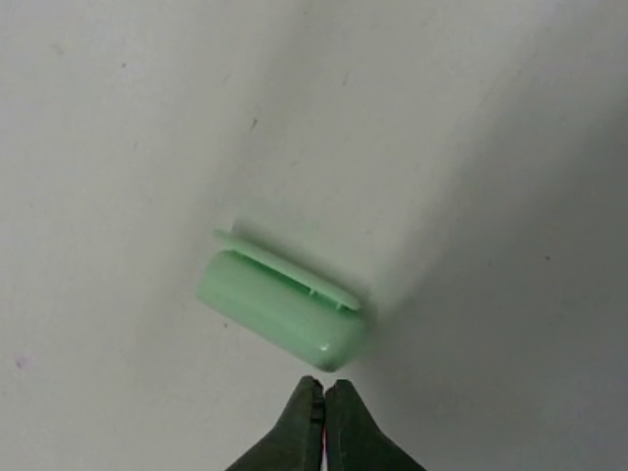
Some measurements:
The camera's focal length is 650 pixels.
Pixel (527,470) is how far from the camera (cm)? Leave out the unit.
15.6
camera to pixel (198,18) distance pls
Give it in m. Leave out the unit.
0.150
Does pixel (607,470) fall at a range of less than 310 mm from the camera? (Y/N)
Y
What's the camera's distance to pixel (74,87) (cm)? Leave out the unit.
17.5
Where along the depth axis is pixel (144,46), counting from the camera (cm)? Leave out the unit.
15.9
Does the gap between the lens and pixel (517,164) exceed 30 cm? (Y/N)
N
